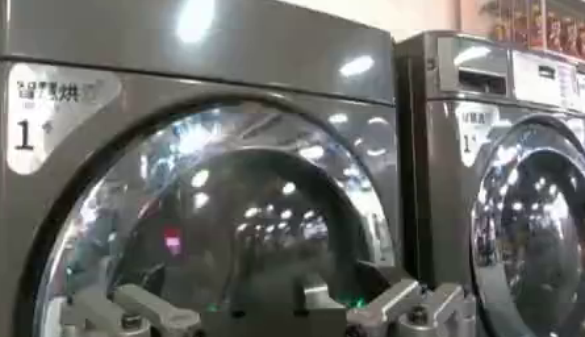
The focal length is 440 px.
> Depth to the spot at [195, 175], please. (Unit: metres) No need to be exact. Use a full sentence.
The camera is separated from the spot at [195, 175] by 0.56 metres.
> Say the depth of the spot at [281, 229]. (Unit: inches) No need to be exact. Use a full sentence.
The spot at [281, 229] sits 26 inches from the camera.
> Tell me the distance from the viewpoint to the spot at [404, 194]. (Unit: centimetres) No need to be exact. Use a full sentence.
The camera sees the spot at [404, 194] at a depth of 89 centimetres.
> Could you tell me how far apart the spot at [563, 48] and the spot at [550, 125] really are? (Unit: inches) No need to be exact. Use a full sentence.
The distance of the spot at [563, 48] from the spot at [550, 125] is about 68 inches.
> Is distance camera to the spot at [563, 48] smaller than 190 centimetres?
No
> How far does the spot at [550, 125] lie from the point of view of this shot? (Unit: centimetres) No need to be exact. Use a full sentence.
The camera sees the spot at [550, 125] at a depth of 106 centimetres.
